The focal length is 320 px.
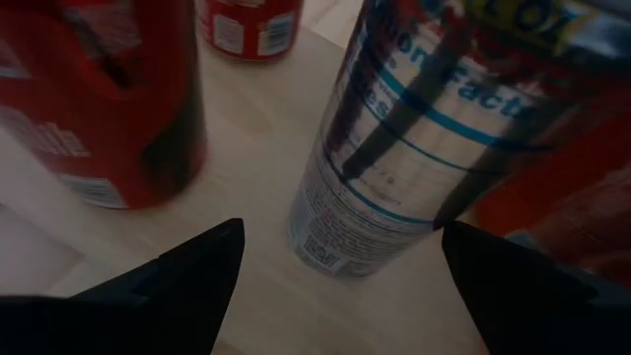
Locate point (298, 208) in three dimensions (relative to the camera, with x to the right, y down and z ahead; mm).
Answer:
(-8, 12, 137)

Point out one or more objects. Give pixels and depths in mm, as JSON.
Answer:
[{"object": "silver-blue can", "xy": [414, 128], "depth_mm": 67}]

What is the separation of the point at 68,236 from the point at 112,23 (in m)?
0.111

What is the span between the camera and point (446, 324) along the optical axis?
0.524 feet

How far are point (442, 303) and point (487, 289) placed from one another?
0.296ft

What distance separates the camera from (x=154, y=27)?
7.8 cm

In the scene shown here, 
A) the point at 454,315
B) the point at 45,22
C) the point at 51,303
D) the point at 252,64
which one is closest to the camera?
the point at 51,303

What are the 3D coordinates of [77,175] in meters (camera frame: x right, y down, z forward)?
(-0.083, -0.002, 0.110)

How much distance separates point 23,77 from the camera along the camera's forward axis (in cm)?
7.2

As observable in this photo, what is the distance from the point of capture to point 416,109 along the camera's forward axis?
0.211ft

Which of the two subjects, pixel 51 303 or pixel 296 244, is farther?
pixel 296 244

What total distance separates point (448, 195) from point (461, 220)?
0.121 meters

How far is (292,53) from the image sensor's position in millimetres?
226

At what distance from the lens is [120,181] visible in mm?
117

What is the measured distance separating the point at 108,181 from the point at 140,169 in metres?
0.012

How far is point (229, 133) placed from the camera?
7.21 inches

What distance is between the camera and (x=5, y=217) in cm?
17.5

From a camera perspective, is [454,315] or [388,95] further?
[454,315]
